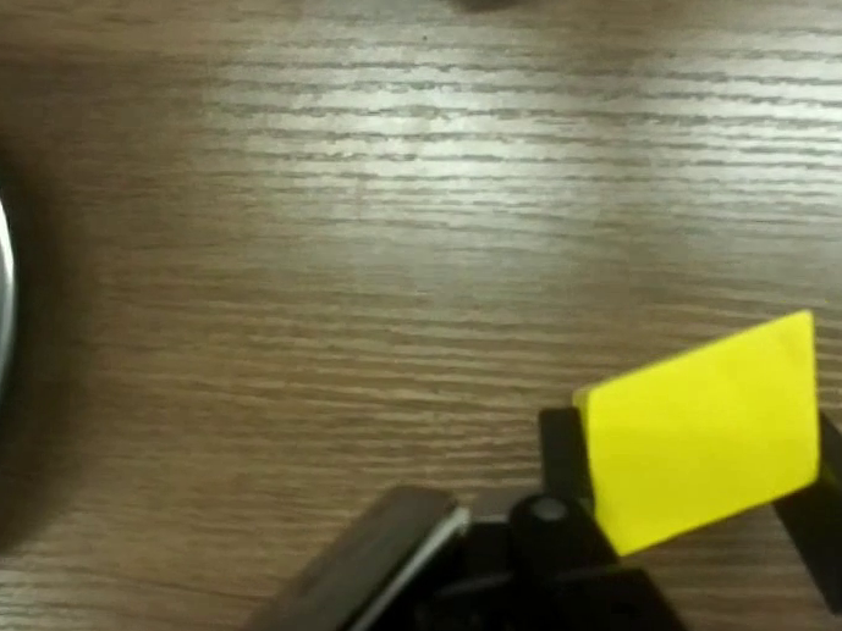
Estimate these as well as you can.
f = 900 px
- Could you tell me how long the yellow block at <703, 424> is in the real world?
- 3.8 cm.
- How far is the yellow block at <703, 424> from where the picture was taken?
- 13.9 cm.
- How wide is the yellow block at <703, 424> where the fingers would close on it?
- 2.6 cm.
